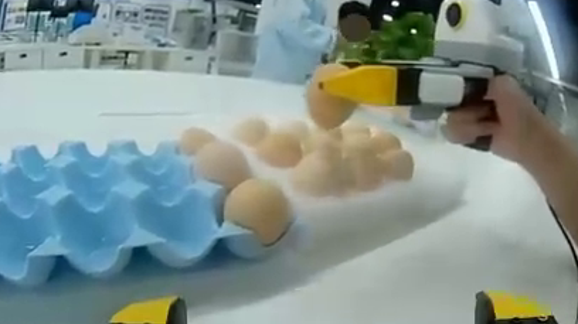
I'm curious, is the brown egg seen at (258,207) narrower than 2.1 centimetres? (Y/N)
N

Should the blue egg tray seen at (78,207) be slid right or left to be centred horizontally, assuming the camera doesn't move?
right

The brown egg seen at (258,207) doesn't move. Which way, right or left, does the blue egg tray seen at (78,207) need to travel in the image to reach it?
right

